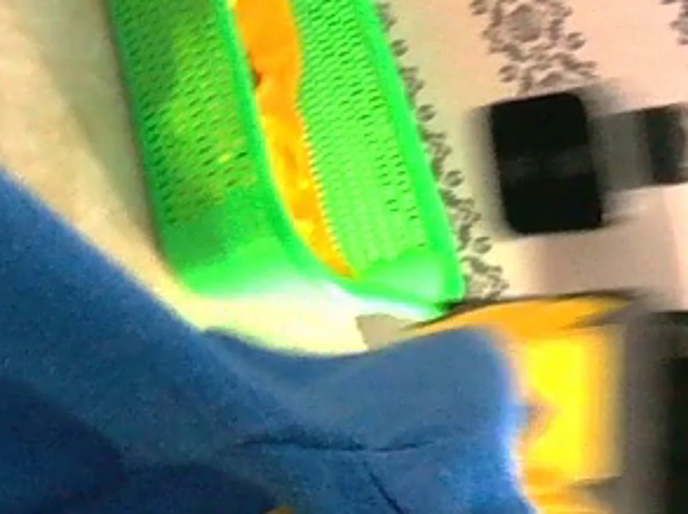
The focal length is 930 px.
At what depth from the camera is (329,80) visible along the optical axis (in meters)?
0.72

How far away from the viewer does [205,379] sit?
0.287ft

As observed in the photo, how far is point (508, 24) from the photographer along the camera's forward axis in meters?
0.73

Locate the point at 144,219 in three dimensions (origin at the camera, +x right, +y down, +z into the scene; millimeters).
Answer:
(-113, -22, 525)

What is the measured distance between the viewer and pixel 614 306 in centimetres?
22.5

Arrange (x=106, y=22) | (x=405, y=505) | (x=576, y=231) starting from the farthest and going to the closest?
(x=106, y=22), (x=576, y=231), (x=405, y=505)

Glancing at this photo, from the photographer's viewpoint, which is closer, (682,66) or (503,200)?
(503,200)

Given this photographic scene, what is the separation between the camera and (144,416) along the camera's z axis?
91 millimetres

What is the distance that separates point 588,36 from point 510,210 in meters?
0.48

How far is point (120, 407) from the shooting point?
0.305 ft

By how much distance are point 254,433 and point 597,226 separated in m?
0.20

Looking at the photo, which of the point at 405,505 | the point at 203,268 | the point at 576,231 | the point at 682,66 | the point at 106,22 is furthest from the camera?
the point at 682,66

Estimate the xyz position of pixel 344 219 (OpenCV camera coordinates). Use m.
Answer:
(0.000, -0.028, 0.689)

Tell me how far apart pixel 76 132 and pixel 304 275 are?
0.15 meters

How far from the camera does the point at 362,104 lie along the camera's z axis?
0.71 metres

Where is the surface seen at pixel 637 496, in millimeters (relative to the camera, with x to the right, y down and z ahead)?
(66, 54, 210)

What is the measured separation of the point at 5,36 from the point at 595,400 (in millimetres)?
388

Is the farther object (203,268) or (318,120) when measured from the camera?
(318,120)

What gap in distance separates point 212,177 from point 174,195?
0.107ft

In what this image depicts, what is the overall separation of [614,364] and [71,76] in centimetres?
39.7

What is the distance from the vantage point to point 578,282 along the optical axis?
0.27 metres

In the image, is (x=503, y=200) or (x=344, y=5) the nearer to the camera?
(x=503, y=200)

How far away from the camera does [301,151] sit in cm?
62.2
